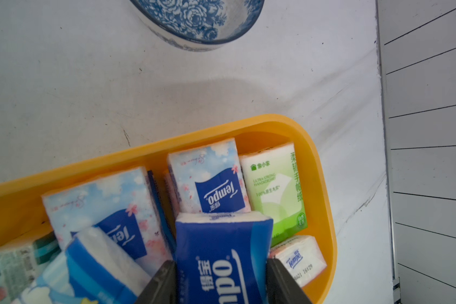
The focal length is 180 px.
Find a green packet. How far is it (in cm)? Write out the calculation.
Position in the image: (270, 170)
Edge pixels: (265, 149), (286, 238)
Span in pixels = √((286 - 265)² + (238 - 149)²) = 91 px
True span ≈ 6.9 cm
Distance = focal length × true span / span in pixels = 180 × 6.9 / 91 = 13.6 cm
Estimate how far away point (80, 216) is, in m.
0.097
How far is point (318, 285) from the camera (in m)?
0.152
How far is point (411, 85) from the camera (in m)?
0.302
